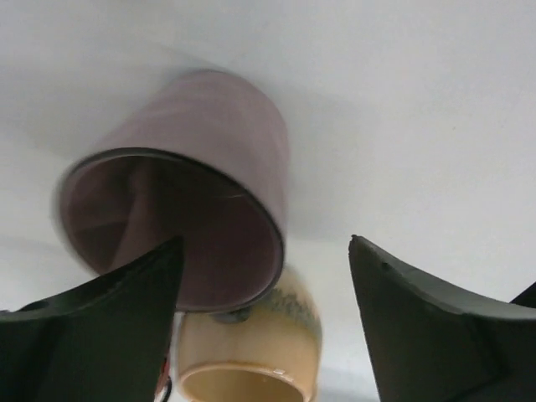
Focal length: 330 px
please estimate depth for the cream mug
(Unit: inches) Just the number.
7.3

